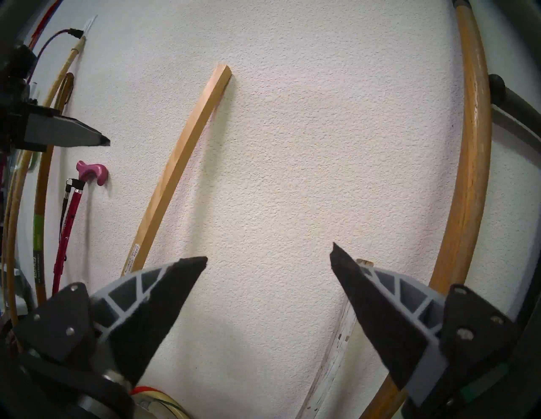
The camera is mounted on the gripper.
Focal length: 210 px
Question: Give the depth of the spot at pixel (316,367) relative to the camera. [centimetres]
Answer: Somewhere near 28.4 cm.

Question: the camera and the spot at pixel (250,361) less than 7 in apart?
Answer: No.

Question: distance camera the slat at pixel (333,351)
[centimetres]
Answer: 22.8 cm.

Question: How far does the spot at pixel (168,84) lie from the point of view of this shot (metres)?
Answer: About 0.353 m from the camera.

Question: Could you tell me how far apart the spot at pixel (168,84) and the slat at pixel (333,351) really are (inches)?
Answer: Estimated: 19.6 in.

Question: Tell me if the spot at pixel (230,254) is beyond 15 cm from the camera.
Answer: Yes.

